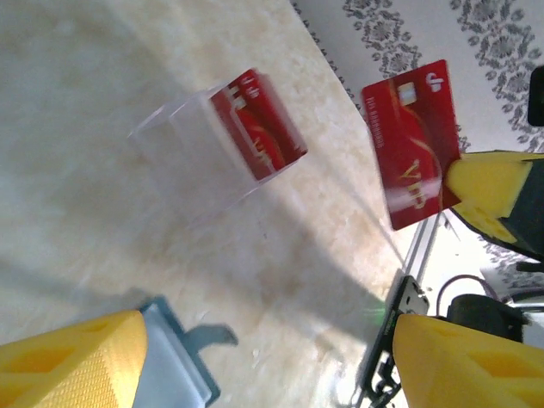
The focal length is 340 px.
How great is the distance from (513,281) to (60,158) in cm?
82.0

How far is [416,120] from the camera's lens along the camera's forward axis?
18.7cm

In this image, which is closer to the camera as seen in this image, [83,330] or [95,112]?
[83,330]

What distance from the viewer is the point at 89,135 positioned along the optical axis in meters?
0.284

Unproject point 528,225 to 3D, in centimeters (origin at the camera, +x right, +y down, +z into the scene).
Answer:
(14.5, 1.2, 19.2)

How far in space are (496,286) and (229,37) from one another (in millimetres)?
726

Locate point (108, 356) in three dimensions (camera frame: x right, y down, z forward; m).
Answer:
(-0.037, 0.034, 0.074)

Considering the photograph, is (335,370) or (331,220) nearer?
(335,370)

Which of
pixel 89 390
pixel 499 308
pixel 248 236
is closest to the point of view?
pixel 89 390

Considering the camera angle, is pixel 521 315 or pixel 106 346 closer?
pixel 106 346

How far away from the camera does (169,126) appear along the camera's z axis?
33.7cm

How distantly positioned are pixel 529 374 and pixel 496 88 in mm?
589

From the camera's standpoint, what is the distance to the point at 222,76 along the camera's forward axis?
402mm

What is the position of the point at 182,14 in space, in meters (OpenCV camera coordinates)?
(-0.103, -0.218, 0.386)

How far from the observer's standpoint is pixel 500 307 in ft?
1.298

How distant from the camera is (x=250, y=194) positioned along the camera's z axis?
382mm

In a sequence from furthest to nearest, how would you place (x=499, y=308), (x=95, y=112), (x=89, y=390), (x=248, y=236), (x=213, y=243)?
1. (x=499, y=308)
2. (x=248, y=236)
3. (x=213, y=243)
4. (x=95, y=112)
5. (x=89, y=390)

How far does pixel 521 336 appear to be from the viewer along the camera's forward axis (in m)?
0.374

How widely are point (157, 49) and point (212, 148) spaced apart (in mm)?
117

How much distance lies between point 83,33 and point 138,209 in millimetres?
170

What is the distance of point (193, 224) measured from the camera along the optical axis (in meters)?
0.326

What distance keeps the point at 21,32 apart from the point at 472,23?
0.560 meters

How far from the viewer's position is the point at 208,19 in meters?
0.412
